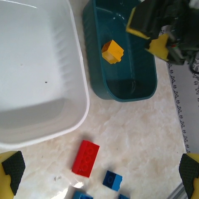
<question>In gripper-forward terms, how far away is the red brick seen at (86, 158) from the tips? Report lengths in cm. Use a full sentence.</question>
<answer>The along-axis distance from the fingertips to the red brick seen at (86, 158) works out to 16.4 cm.</answer>
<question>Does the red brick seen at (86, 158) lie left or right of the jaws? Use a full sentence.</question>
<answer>In the photo, the red brick seen at (86, 158) is found to the left of the gripper.</answer>
